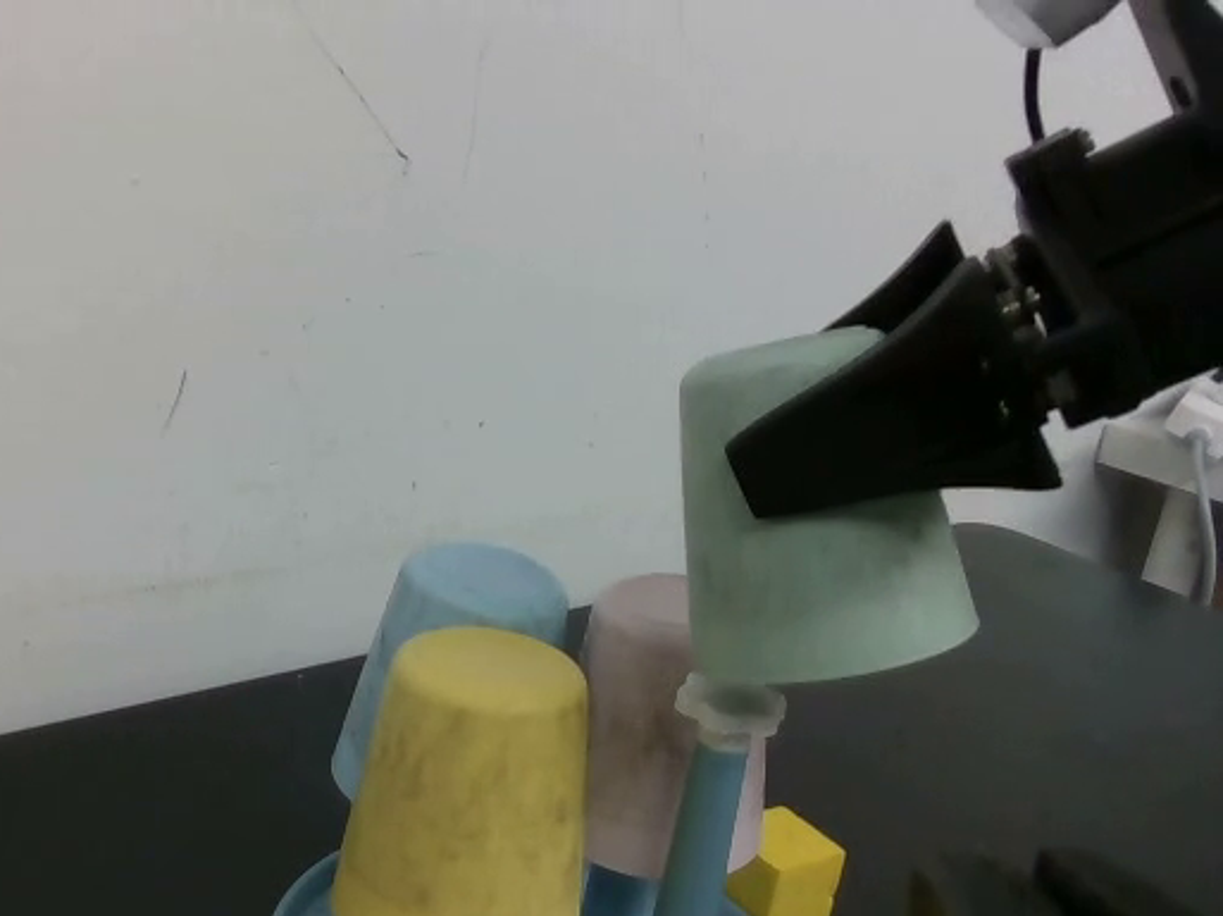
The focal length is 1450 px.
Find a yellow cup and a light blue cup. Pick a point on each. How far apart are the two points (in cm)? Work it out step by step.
Yellow cup: pixel (456, 883), depth ≈ 37.1 cm
Light blue cup: pixel (489, 585), depth ≈ 46.5 cm
Offset in the image plane ≈ 7.7 cm
Depth offset = 46.5 - 37.1 = 9.4 cm
Straight-line distance = √(offset in the image plane² + depth offset²) = √(7.7² + 9.4²) = 12.2 cm
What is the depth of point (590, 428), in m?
0.781
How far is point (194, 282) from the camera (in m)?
0.599
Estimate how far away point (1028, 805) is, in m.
0.697
